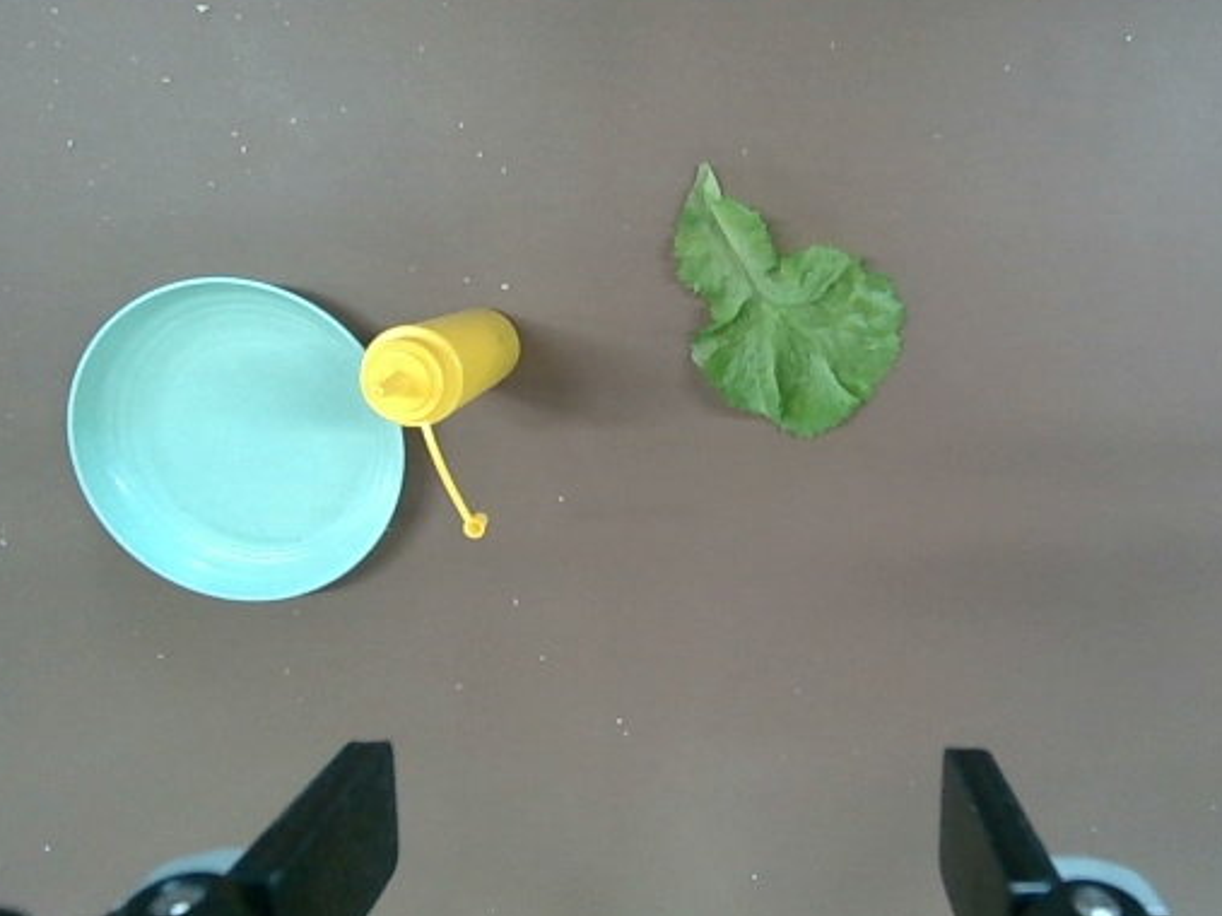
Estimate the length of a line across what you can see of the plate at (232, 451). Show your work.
Physical size ≈ 19.8 cm
Edges: (165, 288), (301, 594)
Size in the image = √((301 − 165)² + (594 − 288)²) = 335 px
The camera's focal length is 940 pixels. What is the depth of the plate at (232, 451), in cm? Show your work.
Depth = focal length × physical size / size in the image = 940 × 19.8 / 335 = 55.6 cm
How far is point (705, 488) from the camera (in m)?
0.59
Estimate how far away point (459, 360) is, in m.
0.43
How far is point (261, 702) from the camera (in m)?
0.62
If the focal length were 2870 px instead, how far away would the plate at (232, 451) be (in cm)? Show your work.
Depth = focal length × physical size / size in the image = 2870 × 19.8 / 335 = 169.6 cm
